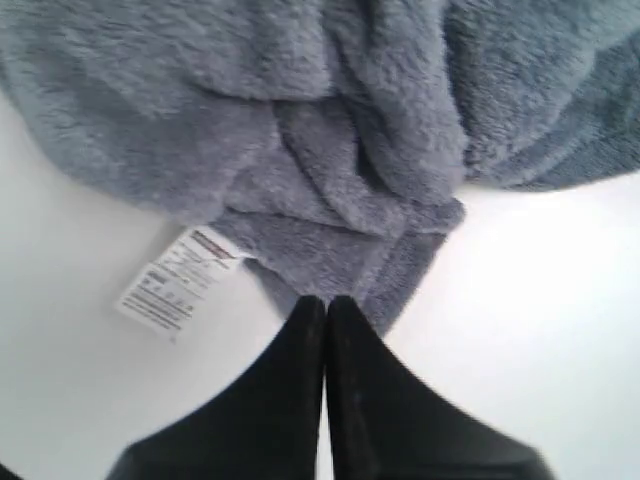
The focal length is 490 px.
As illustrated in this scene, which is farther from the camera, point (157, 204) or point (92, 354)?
point (92, 354)

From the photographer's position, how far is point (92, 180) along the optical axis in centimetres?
16.2

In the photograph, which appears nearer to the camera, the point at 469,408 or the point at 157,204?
the point at 157,204

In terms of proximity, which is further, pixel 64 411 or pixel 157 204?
pixel 64 411

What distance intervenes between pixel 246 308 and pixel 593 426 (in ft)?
0.516

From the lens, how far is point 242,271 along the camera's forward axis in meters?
0.218

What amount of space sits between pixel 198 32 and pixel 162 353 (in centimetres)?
14.2

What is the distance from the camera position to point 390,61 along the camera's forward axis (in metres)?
0.154

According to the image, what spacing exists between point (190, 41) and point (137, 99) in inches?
1.01

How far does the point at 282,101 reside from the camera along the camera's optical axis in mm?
189

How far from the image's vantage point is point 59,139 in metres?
0.156

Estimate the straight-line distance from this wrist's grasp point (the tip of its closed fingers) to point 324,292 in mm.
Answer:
88

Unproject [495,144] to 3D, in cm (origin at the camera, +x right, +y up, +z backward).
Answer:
(6.1, 2.6, -17.2)

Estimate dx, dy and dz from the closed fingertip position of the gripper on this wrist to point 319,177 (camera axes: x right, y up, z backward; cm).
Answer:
(-0.1, 5.0, -6.8)

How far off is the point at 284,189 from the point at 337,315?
0.096 m

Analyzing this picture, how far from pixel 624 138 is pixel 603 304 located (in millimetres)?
70

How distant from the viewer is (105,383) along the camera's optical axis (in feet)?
0.731

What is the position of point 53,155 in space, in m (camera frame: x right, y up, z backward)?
(-0.087, 0.021, -0.162)

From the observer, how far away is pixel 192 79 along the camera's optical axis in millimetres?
159

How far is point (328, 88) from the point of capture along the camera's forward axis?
173 mm

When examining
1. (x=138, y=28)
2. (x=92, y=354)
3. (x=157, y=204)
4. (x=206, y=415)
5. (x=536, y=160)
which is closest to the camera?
(x=206, y=415)

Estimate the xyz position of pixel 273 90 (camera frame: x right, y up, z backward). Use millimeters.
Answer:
(-15, 43, -165)

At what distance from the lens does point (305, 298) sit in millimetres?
116

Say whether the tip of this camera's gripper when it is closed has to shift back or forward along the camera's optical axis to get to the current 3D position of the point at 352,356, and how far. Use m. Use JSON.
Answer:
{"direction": "back", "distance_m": 0.034}

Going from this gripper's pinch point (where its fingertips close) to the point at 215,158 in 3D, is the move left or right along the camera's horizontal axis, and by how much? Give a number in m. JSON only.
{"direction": "left", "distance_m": 0.038}

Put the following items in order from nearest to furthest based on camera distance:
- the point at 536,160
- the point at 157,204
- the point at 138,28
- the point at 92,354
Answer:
the point at 138,28 < the point at 157,204 < the point at 536,160 < the point at 92,354
